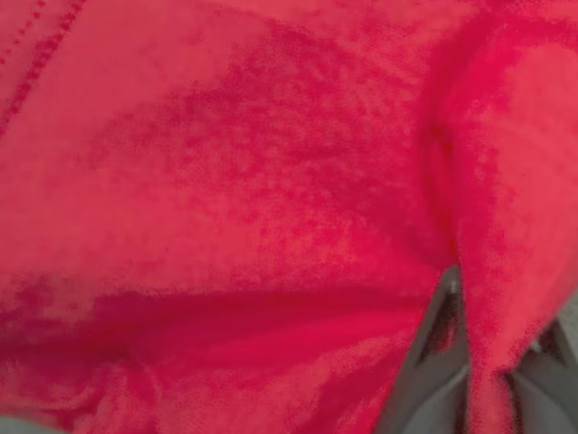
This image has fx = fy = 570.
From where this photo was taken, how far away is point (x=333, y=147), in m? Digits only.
0.108
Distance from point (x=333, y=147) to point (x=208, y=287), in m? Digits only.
0.033
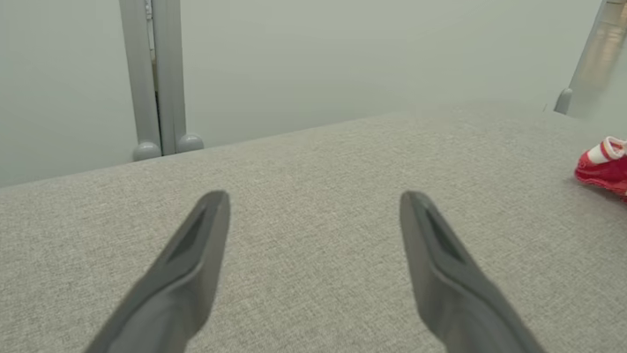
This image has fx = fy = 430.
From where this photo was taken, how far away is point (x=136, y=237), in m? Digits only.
0.248
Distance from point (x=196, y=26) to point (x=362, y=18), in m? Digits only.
0.282
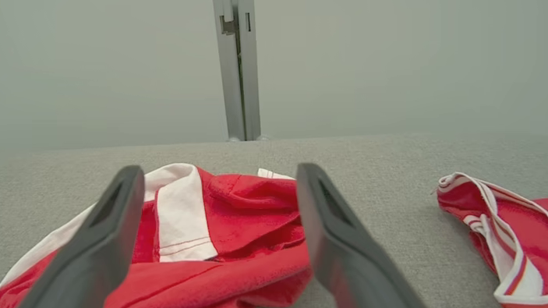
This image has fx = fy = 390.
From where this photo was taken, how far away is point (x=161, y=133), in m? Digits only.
0.839
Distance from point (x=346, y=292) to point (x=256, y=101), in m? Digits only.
0.746
